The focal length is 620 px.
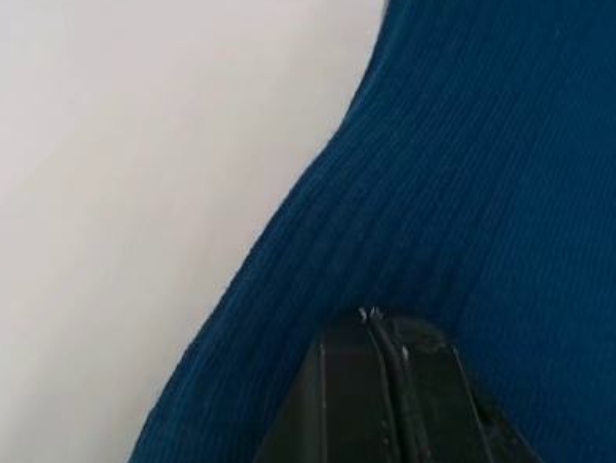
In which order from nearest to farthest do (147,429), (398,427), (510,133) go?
1. (398,427)
2. (147,429)
3. (510,133)

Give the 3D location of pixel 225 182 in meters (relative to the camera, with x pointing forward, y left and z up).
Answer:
(0.124, 0.016, 0.010)

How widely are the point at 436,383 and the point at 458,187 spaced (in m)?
0.046

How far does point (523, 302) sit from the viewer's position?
0.097 meters

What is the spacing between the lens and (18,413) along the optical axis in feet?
0.336

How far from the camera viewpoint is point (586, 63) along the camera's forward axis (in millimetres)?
121

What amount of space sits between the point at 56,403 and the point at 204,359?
3.4 cm

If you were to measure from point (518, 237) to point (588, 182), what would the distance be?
0.063ft

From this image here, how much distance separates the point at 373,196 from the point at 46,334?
6.2 cm

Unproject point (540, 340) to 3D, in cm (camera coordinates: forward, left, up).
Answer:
(9.5, -3.6, -1.7)

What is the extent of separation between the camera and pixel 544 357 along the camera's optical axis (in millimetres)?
94

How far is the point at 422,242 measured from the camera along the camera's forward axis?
9.9 centimetres

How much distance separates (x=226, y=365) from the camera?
8.5cm

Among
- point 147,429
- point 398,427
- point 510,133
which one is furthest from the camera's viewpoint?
point 510,133

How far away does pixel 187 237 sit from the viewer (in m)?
0.118

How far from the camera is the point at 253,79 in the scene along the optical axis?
0.135 m

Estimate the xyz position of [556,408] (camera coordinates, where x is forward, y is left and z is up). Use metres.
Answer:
(0.090, -0.037, -0.026)

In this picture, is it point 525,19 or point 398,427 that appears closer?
point 398,427

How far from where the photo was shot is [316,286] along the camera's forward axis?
0.093 m

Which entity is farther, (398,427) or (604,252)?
(604,252)

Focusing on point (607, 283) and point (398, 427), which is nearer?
point (398, 427)
